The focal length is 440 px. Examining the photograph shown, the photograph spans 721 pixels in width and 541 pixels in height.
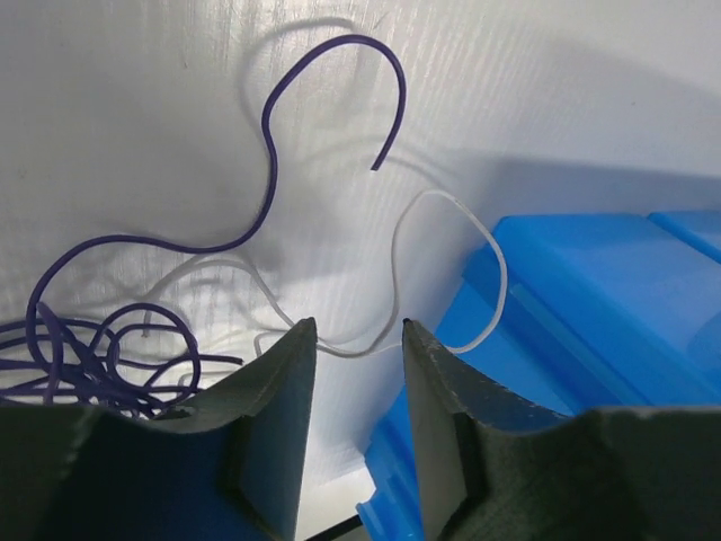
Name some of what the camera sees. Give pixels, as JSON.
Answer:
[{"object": "single white cable", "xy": [448, 196]}]

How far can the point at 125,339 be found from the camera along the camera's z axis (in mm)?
136

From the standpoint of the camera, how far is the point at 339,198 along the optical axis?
14.1 cm

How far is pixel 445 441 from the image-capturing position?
0.075 meters

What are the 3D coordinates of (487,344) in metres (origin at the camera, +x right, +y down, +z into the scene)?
(0.058, 0.031, 0.205)

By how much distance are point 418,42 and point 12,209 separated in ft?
0.349

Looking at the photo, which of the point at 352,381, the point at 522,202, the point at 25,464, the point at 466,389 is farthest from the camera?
the point at 352,381

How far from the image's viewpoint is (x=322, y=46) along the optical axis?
10.6 centimetres

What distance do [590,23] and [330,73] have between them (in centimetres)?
9.6

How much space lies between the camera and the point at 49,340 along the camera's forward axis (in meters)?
0.118

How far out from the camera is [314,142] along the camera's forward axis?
123 millimetres

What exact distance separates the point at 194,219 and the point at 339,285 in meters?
0.066

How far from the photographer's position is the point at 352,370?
0.220m

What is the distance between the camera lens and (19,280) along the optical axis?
10.7 centimetres

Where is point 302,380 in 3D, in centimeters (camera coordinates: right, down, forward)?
(-1.6, 2.7, 11.8)

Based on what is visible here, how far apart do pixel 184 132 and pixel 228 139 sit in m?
0.011

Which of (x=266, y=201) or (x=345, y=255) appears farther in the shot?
(x=345, y=255)

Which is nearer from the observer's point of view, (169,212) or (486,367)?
(169,212)
